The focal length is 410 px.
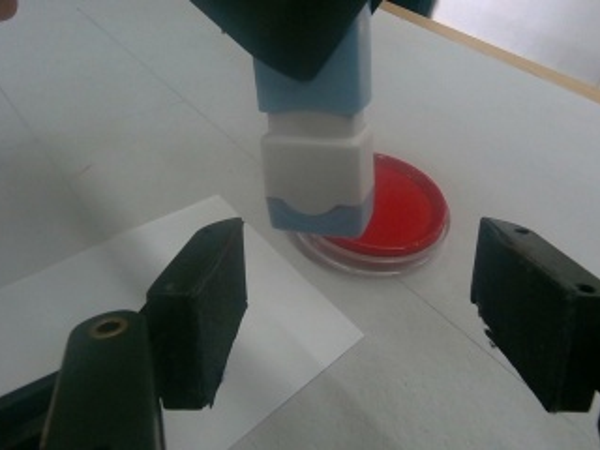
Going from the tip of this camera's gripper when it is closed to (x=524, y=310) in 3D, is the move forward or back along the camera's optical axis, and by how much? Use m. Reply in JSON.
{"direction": "back", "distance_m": 0.036}

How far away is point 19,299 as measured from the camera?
163mm

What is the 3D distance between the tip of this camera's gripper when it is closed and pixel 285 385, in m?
0.064

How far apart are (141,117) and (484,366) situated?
0.236m

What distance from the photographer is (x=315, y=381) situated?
0.484 ft

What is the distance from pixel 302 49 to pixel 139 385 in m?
0.057

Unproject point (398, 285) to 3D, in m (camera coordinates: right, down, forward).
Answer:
(0.044, 0.027, 0.181)

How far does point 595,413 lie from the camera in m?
0.142

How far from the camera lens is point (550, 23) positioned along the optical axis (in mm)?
1334

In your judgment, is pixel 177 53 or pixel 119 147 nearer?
pixel 119 147

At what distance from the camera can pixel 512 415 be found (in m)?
0.143

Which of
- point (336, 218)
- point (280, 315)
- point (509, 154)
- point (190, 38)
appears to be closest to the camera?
point (336, 218)

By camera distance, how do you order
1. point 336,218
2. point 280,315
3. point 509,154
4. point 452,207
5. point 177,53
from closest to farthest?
1. point 336,218
2. point 280,315
3. point 452,207
4. point 509,154
5. point 177,53

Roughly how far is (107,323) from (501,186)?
23.6 centimetres

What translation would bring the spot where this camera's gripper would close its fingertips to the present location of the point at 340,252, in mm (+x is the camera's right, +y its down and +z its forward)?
(3, 6, 67)

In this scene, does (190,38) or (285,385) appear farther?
(190,38)

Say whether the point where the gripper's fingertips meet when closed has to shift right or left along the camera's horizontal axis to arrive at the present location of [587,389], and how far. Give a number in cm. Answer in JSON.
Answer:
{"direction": "right", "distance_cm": 3.4}

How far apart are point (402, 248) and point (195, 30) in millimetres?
296

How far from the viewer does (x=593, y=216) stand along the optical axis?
227 millimetres

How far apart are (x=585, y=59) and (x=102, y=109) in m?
1.606

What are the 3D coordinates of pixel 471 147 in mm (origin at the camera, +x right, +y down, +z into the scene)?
(117, -53, 270)

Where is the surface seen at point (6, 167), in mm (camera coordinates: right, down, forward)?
(-151, -29, 217)

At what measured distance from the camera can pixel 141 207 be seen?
205 mm

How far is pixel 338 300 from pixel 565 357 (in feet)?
0.367

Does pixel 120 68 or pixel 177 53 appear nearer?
pixel 120 68

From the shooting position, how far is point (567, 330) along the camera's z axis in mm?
65

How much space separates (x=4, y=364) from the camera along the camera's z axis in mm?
145
